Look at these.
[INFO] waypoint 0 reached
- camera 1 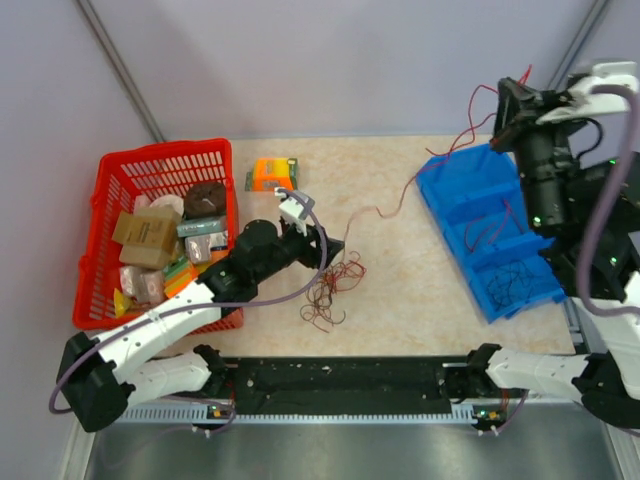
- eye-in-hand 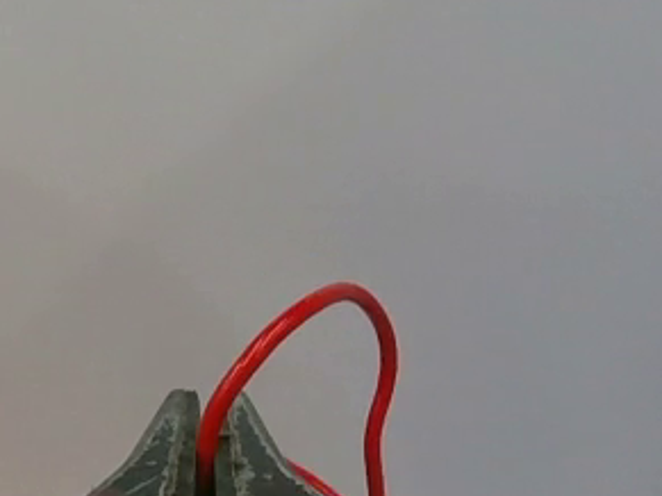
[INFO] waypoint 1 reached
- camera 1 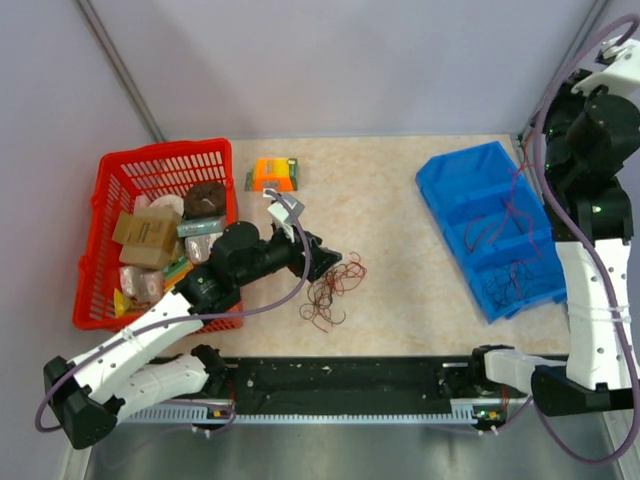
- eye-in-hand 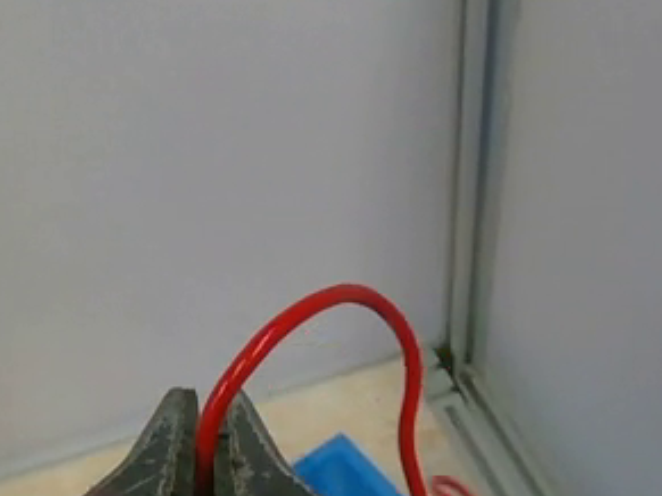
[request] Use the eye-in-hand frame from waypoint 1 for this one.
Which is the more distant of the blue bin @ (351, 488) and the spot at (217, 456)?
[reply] The blue bin @ (351, 488)
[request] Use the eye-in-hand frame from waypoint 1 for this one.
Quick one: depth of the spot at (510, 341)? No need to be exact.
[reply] Approximately 30in
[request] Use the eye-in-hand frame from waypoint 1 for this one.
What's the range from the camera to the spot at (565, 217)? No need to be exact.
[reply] Approximately 25in
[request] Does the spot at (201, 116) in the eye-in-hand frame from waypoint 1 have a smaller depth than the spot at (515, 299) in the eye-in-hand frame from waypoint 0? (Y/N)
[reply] Y
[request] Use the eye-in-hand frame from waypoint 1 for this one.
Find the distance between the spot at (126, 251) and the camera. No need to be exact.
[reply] Approximately 26in
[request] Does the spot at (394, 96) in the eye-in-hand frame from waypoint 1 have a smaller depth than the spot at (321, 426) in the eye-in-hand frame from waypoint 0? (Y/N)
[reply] Y
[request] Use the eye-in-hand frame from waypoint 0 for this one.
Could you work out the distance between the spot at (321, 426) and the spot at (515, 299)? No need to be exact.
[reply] Approximately 8in
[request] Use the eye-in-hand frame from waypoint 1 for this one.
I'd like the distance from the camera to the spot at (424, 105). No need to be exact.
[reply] Approximately 27in
